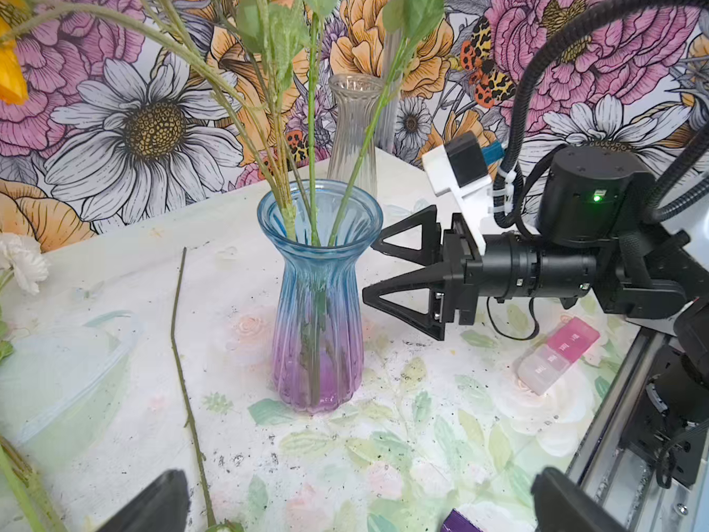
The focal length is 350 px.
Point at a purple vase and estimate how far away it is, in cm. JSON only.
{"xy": [317, 334], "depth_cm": 32.9}
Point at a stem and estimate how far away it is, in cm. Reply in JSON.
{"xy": [190, 417], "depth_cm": 38.5}
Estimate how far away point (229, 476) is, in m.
0.348
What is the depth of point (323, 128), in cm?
84.9
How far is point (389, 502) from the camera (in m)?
0.344
